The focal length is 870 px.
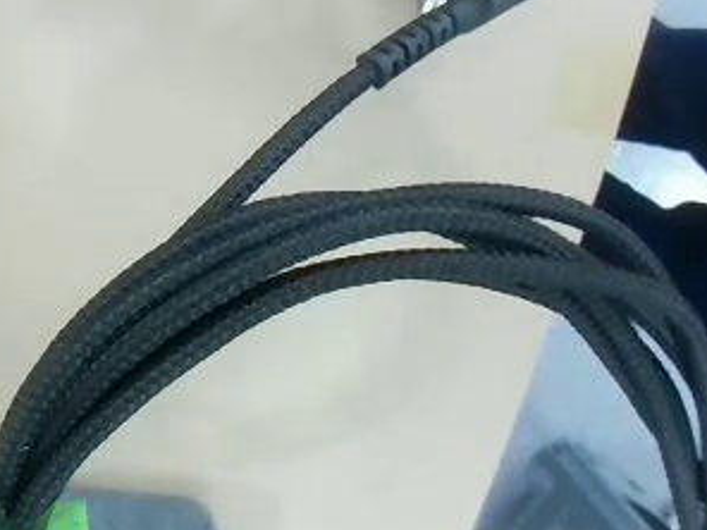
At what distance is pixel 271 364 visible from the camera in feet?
1.177

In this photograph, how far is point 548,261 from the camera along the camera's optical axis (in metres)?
0.135

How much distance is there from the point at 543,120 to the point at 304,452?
178 mm

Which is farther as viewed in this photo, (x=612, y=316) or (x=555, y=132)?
(x=555, y=132)

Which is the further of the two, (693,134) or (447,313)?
(693,134)

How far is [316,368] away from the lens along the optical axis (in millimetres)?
366

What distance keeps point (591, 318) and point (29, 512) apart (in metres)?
0.097

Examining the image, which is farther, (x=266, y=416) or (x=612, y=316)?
(x=266, y=416)

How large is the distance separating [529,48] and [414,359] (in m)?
0.142

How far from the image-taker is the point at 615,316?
14.5cm

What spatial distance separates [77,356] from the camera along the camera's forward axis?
0.118 m

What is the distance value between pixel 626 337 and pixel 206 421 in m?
0.245

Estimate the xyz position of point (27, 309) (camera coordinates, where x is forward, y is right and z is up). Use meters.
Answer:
(0.319, -0.125, -0.016)

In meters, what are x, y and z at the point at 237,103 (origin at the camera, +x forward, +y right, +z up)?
(0.320, -0.043, 0.061)

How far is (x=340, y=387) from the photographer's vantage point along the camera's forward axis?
0.372 metres

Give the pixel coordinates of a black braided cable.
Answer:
[643,380]

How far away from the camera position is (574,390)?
1.377 meters

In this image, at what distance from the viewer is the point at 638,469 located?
147.9 centimetres
